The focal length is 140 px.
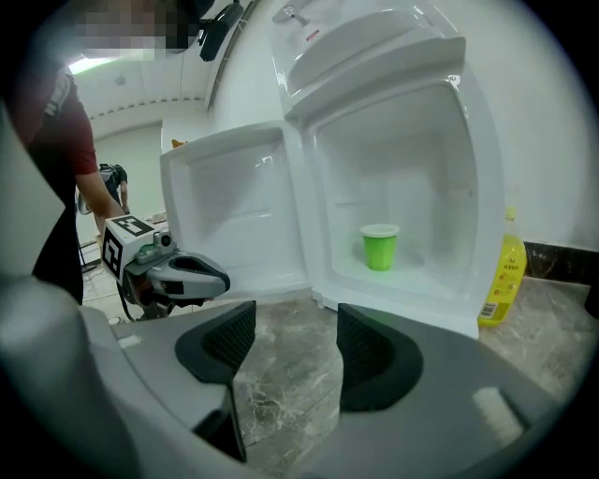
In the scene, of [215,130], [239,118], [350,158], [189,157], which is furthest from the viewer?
[215,130]

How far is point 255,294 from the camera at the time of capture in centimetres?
28.7

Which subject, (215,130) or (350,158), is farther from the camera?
(215,130)

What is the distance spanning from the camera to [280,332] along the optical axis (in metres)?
0.23

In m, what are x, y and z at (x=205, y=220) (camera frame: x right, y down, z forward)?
(-0.192, -0.029, 0.268)

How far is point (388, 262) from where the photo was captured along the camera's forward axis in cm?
23.9

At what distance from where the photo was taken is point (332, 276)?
0.28 meters

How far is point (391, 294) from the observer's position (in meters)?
0.20

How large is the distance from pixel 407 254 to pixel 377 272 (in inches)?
4.84

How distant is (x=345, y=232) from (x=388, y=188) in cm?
15.7

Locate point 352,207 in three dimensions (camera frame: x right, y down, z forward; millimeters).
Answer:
(127, -61, 305)

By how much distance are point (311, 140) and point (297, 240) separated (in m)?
0.20

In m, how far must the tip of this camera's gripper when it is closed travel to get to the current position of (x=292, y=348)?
0.16

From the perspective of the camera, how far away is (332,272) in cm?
27.7

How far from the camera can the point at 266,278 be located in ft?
0.97

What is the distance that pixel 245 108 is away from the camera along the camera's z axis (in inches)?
40.40

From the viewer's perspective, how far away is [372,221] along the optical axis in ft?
1.13

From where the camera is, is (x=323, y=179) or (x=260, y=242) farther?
(x=260, y=242)

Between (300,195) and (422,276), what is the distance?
264 mm

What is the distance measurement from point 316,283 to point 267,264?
0.376 ft

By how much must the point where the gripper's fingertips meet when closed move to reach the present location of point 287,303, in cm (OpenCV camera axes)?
(-1.2, 10.2, 18.9)

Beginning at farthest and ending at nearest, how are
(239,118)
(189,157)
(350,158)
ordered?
1. (239,118)
2. (350,158)
3. (189,157)

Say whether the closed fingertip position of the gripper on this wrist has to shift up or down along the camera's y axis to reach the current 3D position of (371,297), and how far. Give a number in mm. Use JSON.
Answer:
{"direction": "down", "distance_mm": 58}

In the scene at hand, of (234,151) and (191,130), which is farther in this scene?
(191,130)

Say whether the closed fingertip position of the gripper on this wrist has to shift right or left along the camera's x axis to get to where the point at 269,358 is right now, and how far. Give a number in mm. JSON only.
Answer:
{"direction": "left", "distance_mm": 37}

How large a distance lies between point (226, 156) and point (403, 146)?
1.261 feet

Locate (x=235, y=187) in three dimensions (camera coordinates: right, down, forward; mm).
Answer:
(-124, -95, 268)
